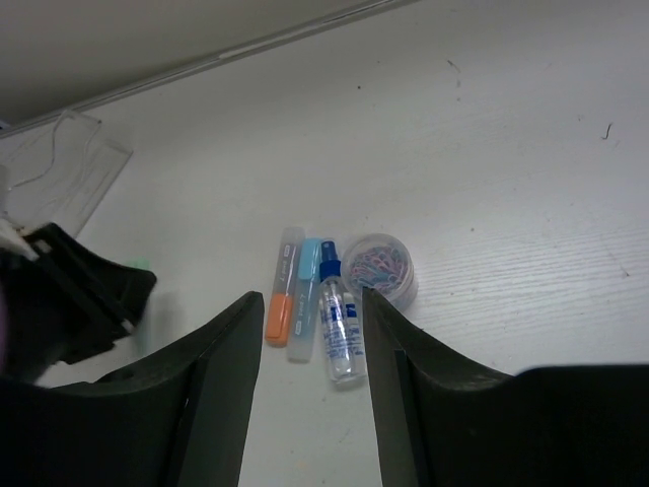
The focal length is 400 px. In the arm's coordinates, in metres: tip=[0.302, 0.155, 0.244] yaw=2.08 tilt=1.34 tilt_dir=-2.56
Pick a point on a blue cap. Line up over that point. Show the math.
Blue cap: pixel (309, 258)
Spot straight below the gripper: (402, 379)
Offset right in the picture ≈ -0.075 m
Offset up in the picture ≈ 0.113 m
Picture right, in the arm's axes = (cos(yaw), sin(yaw)) = (cos(2.08), sin(2.08)) = (-0.487, 0.873)
Picture up, in the arm's axes = (-sin(yaw), cos(yaw)) = (-0.873, -0.487)
Move = offset right × picture right + offset up × picture up = -0.075 × (-0.487, 0.873) + 0.113 × (-0.873, -0.487) = (-0.062, -0.121) m
Target = tip + move = (0.302, 0.155) + (-0.062, -0.121) = (0.240, 0.034) m
Distance to move = √((-0.062)² + (-0.121)²) = 0.136 m
Lined up to begin with (within 0.02 m)? 0.136 ≥ 0.02, so no
